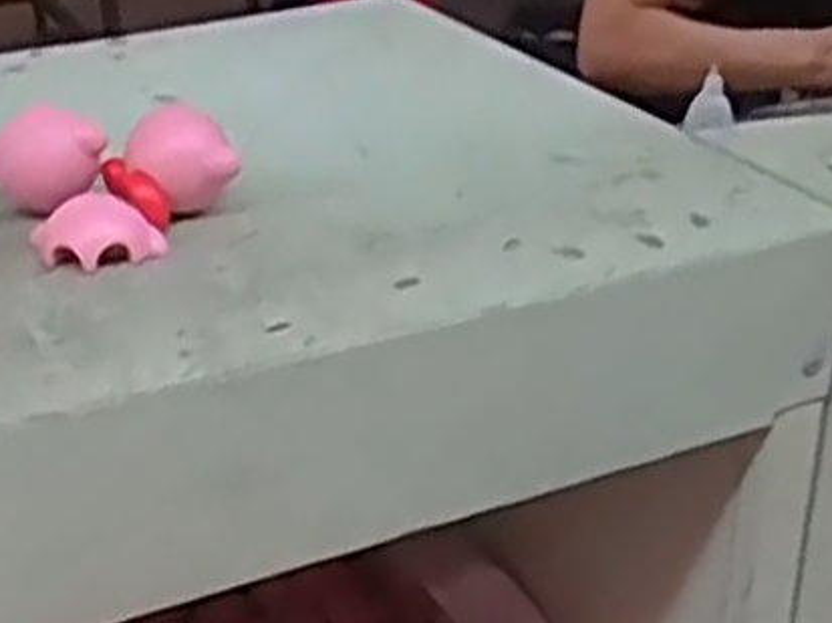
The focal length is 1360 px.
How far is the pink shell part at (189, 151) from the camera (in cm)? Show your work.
Endpoints: (146, 114), (220, 196)
Physical span ≈ 3.1 cm
Span in the image = √((220 − 146)² + (196 − 114)²) = 110 px
Depth = focal length × physical span / span in the image = 1360 × 3.1 / 110 = 38.3 cm
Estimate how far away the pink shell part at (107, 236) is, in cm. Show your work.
Endpoints: (39, 255), (159, 230)
Physical span ≈ 3.2 cm
Span in the image = √((159 − 39)² + (255 − 230)²) = 123 px
Depth = focal length × physical span / span in the image = 1360 × 3.2 / 123 = 35.4 cm
